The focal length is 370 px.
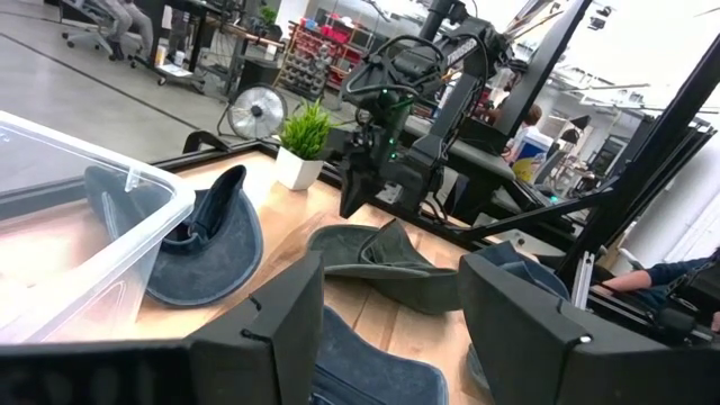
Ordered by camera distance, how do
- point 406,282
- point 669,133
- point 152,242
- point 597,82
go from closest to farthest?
point 152,242 < point 406,282 < point 669,133 < point 597,82

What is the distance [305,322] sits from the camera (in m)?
0.080

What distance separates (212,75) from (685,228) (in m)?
4.525

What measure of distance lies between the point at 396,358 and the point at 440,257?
0.324 meters

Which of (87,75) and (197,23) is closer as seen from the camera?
(87,75)

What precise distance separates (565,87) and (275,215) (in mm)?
4105

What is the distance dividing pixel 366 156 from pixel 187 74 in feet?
13.099

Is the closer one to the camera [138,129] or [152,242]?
[152,242]

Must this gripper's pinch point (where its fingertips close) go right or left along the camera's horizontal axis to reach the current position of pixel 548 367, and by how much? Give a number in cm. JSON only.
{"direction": "right", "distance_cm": 2.3}

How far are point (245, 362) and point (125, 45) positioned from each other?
4.813 metres

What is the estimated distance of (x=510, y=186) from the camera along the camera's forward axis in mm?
1090

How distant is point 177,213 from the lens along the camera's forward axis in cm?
21.6

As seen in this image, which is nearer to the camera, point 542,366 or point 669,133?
point 542,366

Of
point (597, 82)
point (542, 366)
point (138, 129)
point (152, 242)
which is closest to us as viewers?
point (542, 366)

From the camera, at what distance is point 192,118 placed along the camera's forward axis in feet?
10.188

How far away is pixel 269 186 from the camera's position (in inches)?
24.43

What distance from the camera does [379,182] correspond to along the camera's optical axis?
549 millimetres

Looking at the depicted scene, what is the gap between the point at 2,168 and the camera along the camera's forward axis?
243 mm

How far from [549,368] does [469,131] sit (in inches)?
46.91

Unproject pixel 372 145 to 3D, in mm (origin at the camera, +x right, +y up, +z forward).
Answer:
(13, 85, 516)

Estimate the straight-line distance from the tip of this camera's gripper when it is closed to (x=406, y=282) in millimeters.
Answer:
356

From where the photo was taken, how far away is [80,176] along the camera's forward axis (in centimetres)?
24.9

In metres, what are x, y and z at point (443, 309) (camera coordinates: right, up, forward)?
(0.098, -0.127, 0.444)

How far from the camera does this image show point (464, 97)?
0.690m

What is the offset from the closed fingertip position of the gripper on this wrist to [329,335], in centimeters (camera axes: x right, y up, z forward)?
(-4.1, -9.9, 22.1)

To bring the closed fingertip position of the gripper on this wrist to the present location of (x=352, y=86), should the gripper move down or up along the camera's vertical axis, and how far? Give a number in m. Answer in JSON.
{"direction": "up", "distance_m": 0.171}

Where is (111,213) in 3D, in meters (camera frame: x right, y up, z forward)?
(-0.179, -0.005, 0.256)
